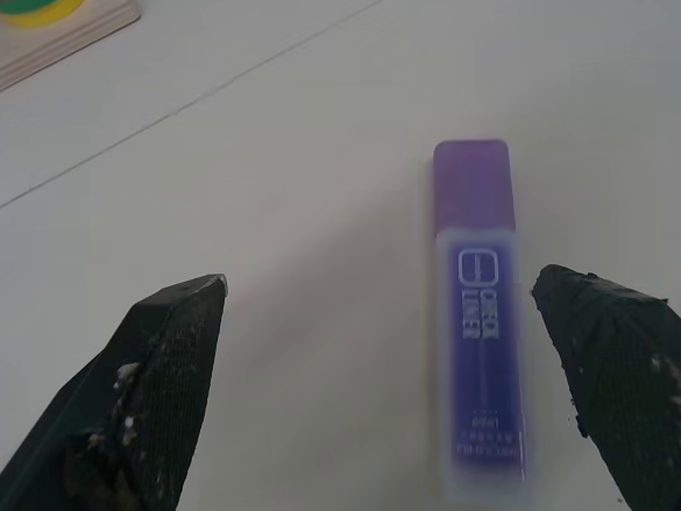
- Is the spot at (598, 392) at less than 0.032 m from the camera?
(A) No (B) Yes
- A
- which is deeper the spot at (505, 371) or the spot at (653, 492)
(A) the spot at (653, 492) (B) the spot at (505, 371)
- B
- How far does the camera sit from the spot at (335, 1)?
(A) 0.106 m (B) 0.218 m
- B
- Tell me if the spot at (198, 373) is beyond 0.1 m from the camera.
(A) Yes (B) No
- B
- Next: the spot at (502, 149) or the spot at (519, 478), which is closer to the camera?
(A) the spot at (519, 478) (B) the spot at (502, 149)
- A
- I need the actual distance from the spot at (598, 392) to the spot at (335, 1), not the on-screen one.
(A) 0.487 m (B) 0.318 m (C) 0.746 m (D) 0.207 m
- D
